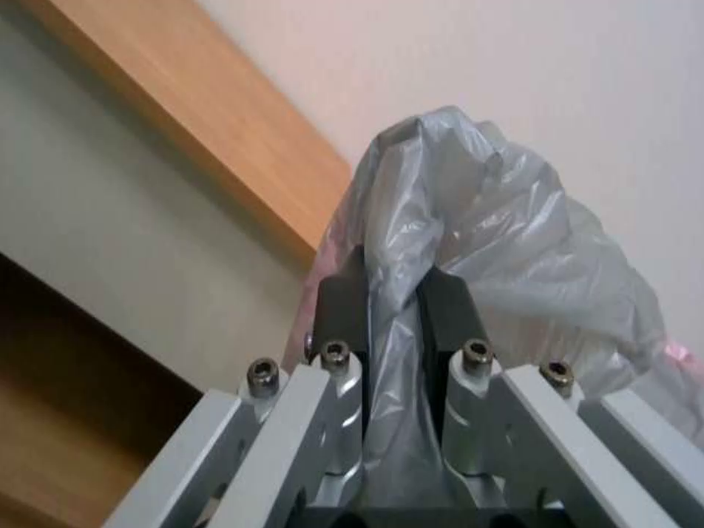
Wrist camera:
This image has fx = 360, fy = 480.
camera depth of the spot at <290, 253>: 273 millimeters
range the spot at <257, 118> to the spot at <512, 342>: 314 millimeters
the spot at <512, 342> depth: 145 millimeters
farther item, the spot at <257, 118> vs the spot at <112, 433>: The spot at <112, 433>
